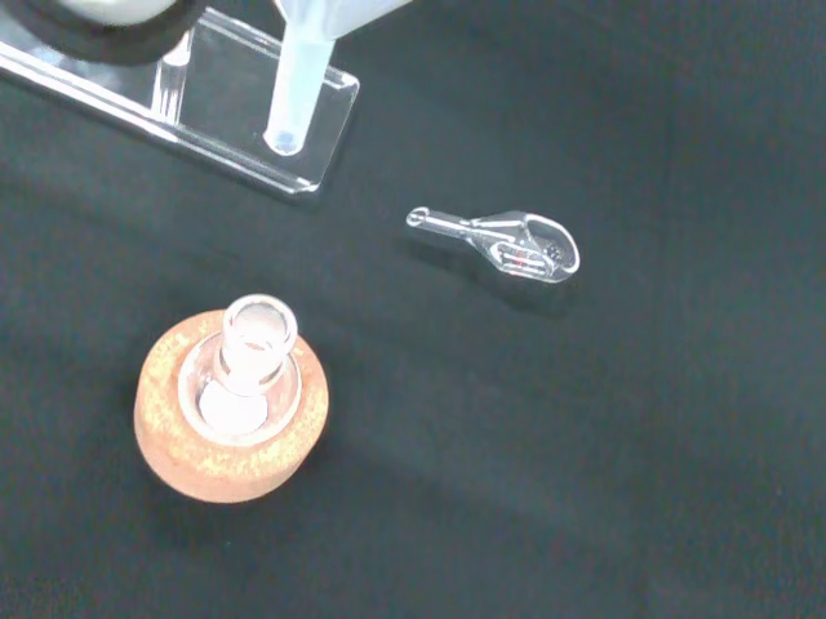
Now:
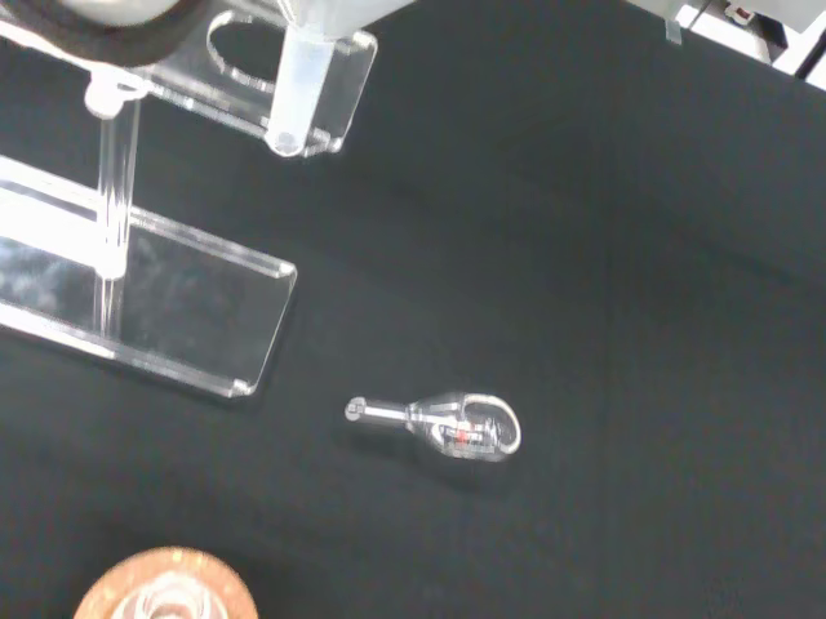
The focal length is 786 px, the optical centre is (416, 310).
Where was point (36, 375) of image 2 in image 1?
[102, 148]
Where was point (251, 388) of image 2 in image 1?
[313, 187]
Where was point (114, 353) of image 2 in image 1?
[177, 138]
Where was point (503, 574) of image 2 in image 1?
[558, 385]
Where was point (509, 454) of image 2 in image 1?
[566, 276]
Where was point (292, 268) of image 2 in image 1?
[354, 81]
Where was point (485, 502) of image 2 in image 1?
[542, 319]
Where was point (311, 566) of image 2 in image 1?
[372, 355]
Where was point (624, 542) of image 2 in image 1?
[675, 371]
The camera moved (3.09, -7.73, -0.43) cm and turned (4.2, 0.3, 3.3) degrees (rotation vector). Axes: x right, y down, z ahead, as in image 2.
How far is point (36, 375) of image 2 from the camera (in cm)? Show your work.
In image 1: (102, 148)
Lens distortion: small
With the camera's turn undone = (102, 148) rotated by (-4.2, -0.3, -3.3) degrees = (94, 225)
Disparity in y = 225 − 375 = -150 px
Pixels from centre = 225 − 310 = -85 px
Depth = (focal length × move down − pixels from centre × move ahead) ÷ disparity = (786 × (-7.73) − (-85) × (-0.43)) ÷ (-150) = (-6075.78 − 36.55) ÷ (-150) = -6112.33 ÷ (-150) = 40.7 cm
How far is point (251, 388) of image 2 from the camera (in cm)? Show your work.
In image 1: (313, 187)
Lens distortion: small
With the camera's turn undone = (313, 187) rotated by (-4.2, -0.3, -3.3) degrees = (304, 252)
Disparity in y = 252 − 388 = -136 px
Pixels from centre = 252 − 310 = -58 px
Depth = (focal length × move down − pixels from centre × move ahead) ÷ disparity = (786 × (-7.73) − (-58) × (-0.43)) ÷ (-136) = (-6075.78 − 24.94) ÷ (-136) = -6100.72 ÷ (-136) = 44.9 cm
